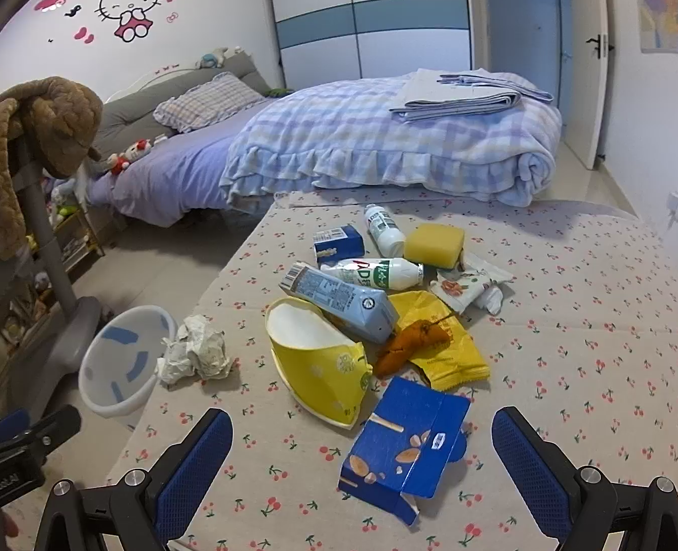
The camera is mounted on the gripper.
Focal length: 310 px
Input: What's the distance to the yellow wrapper at pixel 444,354 from the camera position in mm? A rough figure will do. Number only.
Output: 263
Input: What's the distance to the cherry-print table at pixel 589,371 from the camera position in mm? A rough figure will do. Number only.
Output: 224
Input: What's the distance to the blue carton at pixel 407,450 from the camera position in mm? A rough figure will do. Number only.
Output: 192
Input: What's the distance to the checked blanket at pixel 391,134 from the camera position in mm? A rough figure will do. Number only.
Output: 475
Input: What's the distance to the milk carton at pixel 341,300 from the camera position in mm? A rough figure will do. Number only.
Output: 270
Input: What's the distance to the torn yellow paper bowl at pixel 319,366 from the camera position in mm? A rough figure will do. Number only.
Output: 219
